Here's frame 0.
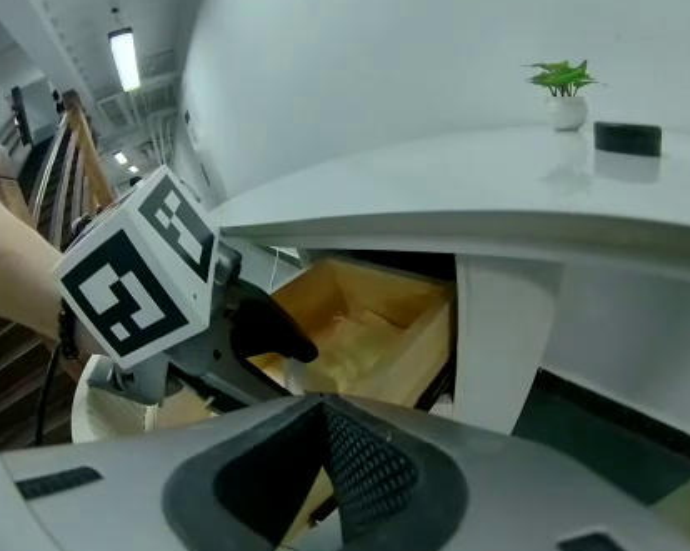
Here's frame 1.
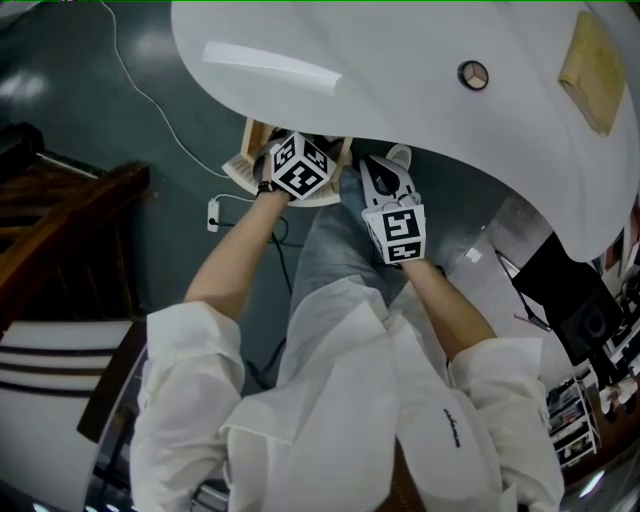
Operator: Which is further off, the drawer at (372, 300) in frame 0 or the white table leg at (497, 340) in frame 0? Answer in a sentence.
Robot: My answer is the drawer.
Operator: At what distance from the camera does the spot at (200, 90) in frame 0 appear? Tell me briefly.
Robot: Roughly 2042 millimeters from the viewpoint.
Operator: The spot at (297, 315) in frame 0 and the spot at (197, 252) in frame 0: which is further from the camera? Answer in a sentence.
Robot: The spot at (297, 315) in frame 0 is the more distant one.
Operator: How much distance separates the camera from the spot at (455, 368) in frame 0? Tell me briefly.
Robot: 277 millimeters or so.
